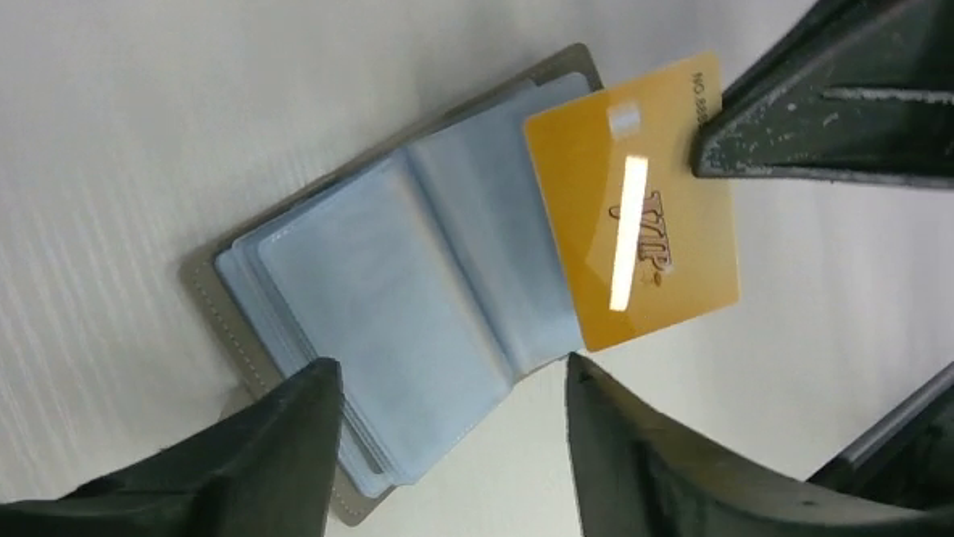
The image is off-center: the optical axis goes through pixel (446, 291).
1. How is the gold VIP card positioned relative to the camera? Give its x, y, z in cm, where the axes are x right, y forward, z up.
5.9, 18.9, 1.8
